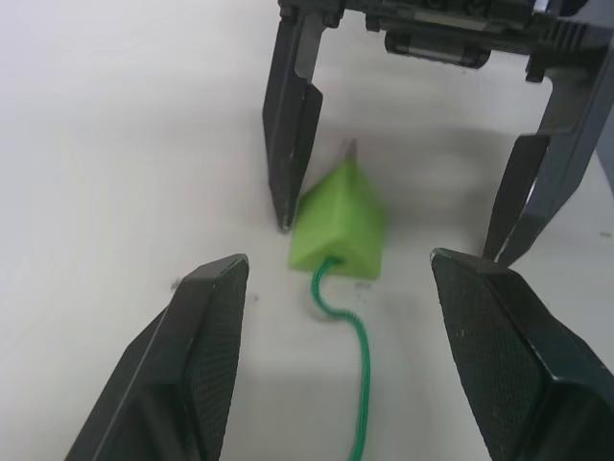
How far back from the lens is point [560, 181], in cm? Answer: It's roughly 10.9 cm from the lens.
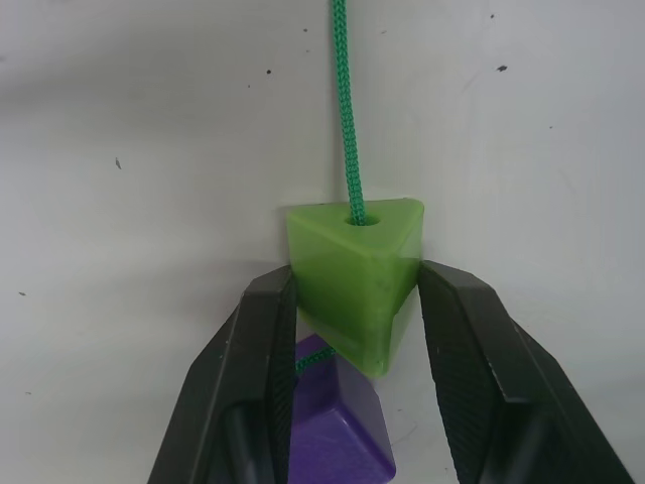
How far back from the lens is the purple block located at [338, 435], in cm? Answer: It's roughly 9.2 cm from the lens.
